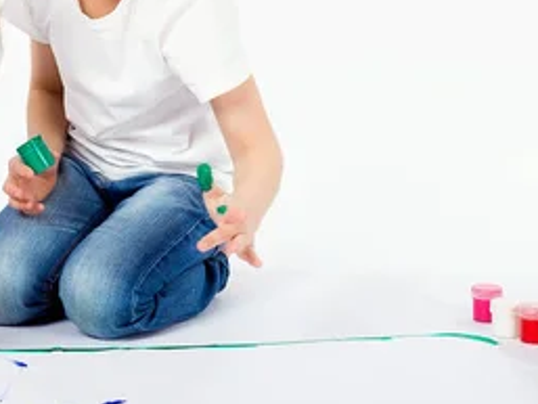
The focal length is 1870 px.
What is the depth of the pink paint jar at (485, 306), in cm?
275.6
